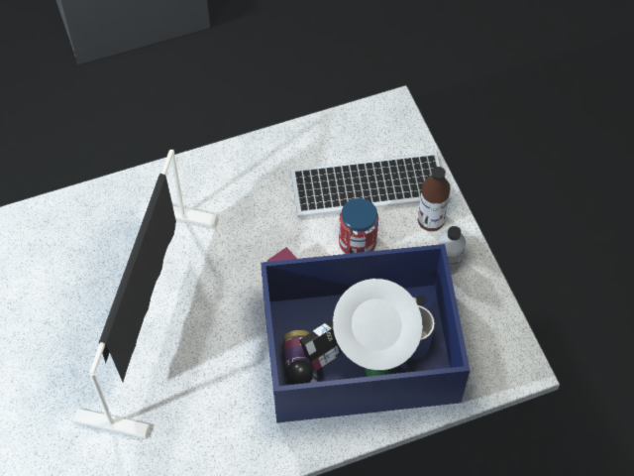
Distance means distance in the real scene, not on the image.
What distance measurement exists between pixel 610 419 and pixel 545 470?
0.249 m

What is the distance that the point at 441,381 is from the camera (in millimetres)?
2469

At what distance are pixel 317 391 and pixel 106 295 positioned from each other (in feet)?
1.911

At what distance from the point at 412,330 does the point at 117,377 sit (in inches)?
25.62

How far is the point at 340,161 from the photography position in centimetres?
290.4

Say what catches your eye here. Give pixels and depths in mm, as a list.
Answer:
- keyboard [362,182]: 2854 mm
- jar [358,226]: 2659 mm

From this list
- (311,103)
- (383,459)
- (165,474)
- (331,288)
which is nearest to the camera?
(165,474)

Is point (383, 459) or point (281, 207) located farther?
point (383, 459)

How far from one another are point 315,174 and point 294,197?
0.078 metres

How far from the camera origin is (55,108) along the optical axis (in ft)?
12.918

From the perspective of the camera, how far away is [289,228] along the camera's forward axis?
2.807 meters

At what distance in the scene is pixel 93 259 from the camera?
9.069ft

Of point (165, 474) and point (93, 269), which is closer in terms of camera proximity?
point (165, 474)

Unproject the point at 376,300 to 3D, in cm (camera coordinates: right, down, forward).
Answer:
(12.8, 13.4, 255.7)

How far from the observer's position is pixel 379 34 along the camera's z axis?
4.099m

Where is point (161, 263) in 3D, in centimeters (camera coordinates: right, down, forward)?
(-34.3, 5.6, 265.0)

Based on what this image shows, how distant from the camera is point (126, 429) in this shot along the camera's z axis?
2540 millimetres

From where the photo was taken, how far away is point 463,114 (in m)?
3.928
